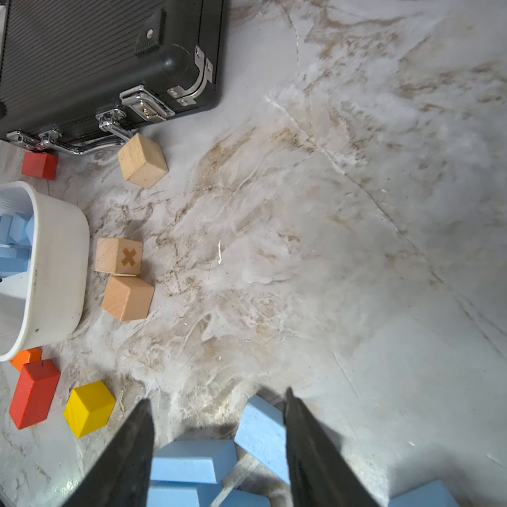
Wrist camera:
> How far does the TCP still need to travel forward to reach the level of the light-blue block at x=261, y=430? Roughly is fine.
The light-blue block at x=261, y=430: 2 in.
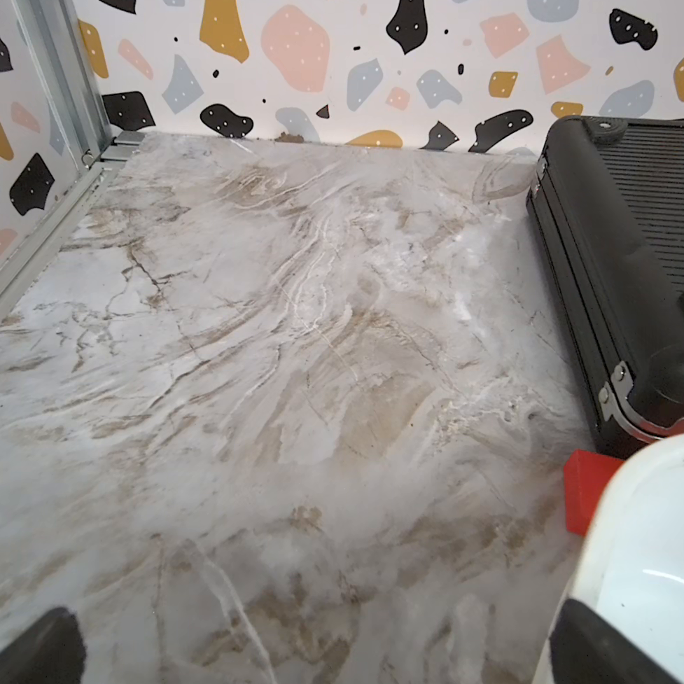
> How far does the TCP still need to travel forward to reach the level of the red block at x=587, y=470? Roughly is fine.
The red block at x=587, y=470: 3 in.
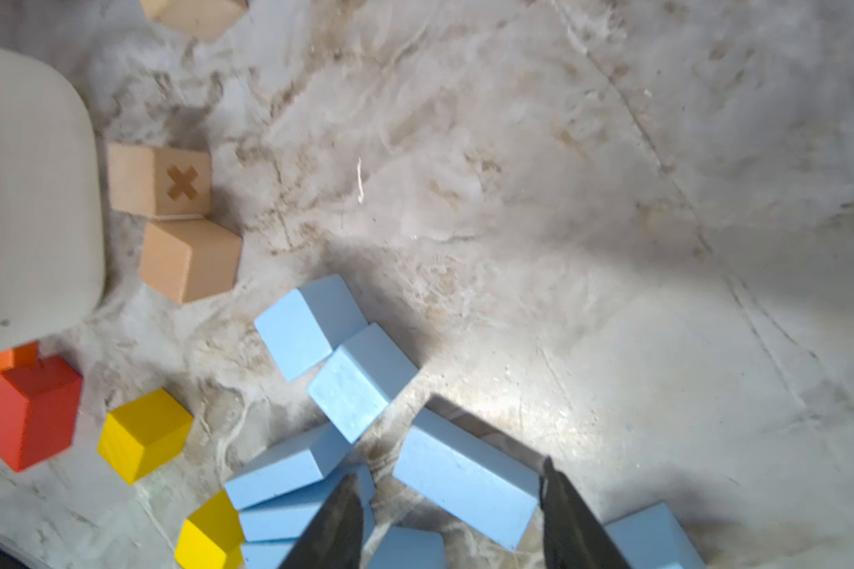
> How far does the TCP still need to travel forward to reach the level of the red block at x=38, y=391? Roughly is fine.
The red block at x=38, y=391: 5 in.
